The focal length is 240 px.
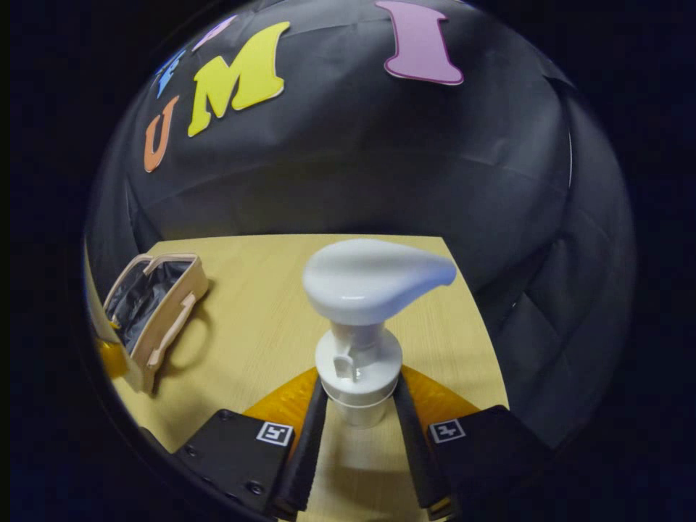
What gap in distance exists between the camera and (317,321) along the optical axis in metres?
0.32

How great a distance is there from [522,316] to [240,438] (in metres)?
0.91

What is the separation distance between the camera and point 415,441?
0.201 feet

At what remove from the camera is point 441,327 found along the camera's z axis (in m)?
0.29

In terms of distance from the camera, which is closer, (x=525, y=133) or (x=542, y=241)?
(x=525, y=133)

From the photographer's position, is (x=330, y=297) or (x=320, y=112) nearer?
(x=330, y=297)

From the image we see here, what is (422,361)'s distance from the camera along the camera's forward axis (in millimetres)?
245

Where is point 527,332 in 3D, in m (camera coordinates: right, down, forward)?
(0.633, 0.267, 0.627)

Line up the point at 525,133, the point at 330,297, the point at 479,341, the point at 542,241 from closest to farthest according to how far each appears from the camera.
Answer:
the point at 330,297
the point at 479,341
the point at 525,133
the point at 542,241

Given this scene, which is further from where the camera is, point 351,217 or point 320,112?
point 351,217

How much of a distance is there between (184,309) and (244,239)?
31.2 centimetres

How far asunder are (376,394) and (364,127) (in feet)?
1.75

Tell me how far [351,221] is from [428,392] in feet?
1.72

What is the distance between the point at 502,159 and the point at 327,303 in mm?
611

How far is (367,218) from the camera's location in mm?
578

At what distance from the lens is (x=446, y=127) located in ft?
1.39

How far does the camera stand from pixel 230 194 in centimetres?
56.5

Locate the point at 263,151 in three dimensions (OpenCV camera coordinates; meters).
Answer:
(-0.199, -0.297, 0.487)

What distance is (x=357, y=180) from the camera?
52.0 centimetres

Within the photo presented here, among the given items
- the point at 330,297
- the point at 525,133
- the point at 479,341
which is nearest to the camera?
the point at 330,297

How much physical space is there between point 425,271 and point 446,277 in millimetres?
12

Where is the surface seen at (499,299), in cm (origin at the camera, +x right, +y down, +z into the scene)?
(54.2, 14.4, 71.7)

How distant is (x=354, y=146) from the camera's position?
471mm
